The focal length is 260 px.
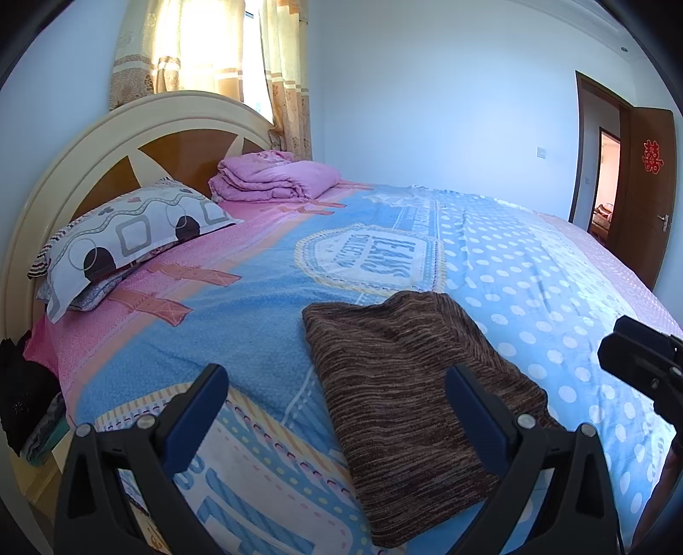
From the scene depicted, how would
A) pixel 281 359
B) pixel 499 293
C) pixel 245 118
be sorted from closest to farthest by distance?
pixel 281 359
pixel 499 293
pixel 245 118

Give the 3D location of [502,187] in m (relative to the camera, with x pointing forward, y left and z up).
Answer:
(1.775, -1.451, 0.888)

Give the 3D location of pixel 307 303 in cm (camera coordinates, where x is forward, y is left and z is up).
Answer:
(38.5, 3.9, -1.9)

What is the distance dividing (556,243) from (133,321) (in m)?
1.166

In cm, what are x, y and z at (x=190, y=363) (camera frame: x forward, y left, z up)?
(26.8, 17.1, -8.6)

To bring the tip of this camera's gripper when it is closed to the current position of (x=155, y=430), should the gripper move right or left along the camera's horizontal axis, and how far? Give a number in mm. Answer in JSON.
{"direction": "left", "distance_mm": 53}

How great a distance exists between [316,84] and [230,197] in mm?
1749

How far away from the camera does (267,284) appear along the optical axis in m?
0.427

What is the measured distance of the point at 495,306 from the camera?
0.375 meters

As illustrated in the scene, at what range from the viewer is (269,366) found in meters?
0.278

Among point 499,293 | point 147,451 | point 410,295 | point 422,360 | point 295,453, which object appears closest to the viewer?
point 147,451

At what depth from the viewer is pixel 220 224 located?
693mm

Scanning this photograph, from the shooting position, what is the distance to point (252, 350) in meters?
0.297

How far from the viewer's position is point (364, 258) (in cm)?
52.3

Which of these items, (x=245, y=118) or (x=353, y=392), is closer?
(x=353, y=392)

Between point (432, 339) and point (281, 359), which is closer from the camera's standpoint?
point (432, 339)

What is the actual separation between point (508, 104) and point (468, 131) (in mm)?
491

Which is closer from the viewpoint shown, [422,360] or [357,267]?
[422,360]

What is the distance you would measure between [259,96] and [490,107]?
1817 millimetres

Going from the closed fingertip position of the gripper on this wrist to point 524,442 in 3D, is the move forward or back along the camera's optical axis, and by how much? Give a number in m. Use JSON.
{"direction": "back", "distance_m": 0.079}

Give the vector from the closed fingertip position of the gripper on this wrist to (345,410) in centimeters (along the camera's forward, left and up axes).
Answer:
(6.2, -0.9, -6.0)

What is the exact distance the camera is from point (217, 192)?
3.338 feet

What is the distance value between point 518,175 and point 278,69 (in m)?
2.005

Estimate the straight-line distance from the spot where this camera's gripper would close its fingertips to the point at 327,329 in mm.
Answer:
146

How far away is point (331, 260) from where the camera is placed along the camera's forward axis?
1.689 ft

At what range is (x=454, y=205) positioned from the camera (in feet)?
3.187

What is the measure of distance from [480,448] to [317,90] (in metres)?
2.641
